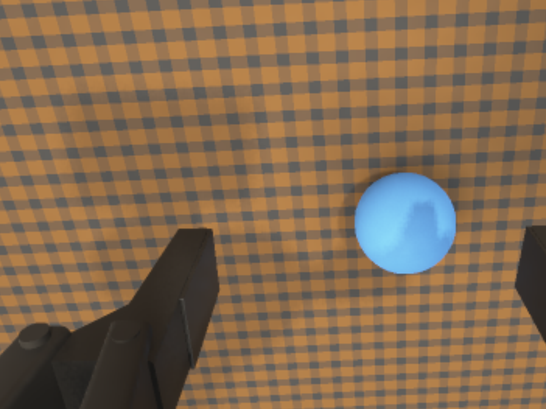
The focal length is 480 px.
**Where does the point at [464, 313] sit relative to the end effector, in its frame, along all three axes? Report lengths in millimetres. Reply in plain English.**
Shift 60 mm to the right, 105 mm down and 97 mm forward.

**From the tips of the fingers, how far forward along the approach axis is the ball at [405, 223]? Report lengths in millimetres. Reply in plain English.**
58 mm ahead.

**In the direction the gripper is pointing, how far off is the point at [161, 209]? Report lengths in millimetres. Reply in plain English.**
Approx. 99 mm.

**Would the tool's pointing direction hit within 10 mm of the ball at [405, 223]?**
No.

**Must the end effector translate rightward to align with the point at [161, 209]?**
No.

